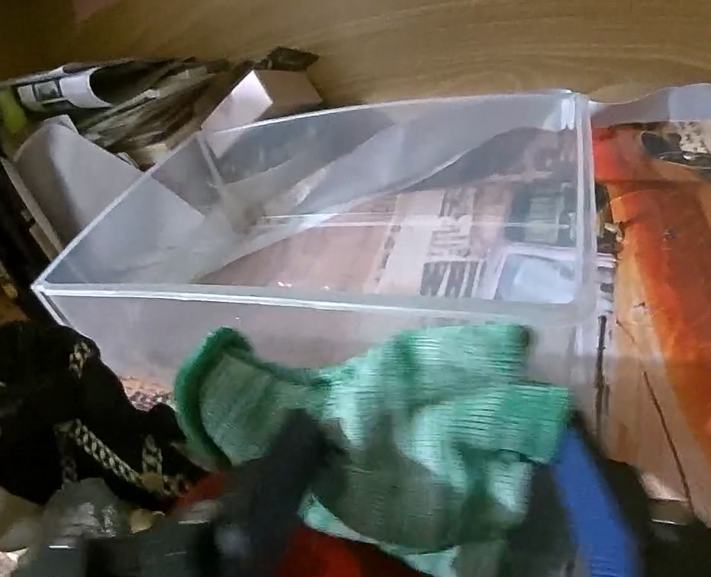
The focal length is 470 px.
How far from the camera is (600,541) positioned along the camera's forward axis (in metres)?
0.069

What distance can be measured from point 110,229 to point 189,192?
0.071 metres

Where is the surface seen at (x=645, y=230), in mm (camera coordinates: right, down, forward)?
(151, -32, 212)

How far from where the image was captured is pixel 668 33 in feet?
0.766

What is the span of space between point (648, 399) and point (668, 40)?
0.256 meters

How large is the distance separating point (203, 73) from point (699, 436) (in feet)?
1.388

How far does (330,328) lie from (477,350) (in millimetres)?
50

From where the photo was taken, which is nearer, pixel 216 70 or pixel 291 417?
pixel 291 417

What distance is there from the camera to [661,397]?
0.142 metres

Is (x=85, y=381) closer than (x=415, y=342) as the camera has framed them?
No

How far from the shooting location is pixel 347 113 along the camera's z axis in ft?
0.836

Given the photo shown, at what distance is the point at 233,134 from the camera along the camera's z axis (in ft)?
0.967

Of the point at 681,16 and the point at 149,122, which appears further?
the point at 149,122

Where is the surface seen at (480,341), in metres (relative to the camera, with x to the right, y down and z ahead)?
(0.028, 0.012, 0.101)

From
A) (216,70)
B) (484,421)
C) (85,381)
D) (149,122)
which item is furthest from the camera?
(216,70)

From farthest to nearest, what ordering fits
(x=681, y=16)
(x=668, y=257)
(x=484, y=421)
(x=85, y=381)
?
(x=681, y=16)
(x=668, y=257)
(x=85, y=381)
(x=484, y=421)

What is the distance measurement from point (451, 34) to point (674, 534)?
1.106 ft

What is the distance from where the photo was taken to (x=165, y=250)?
288mm

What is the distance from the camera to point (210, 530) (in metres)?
0.073

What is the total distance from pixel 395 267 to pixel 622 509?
193 mm

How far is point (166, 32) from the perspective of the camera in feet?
1.265

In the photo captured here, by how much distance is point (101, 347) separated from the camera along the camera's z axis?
0.231m

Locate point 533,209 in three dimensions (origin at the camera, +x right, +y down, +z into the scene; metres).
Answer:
(0.102, -0.047, 0.257)
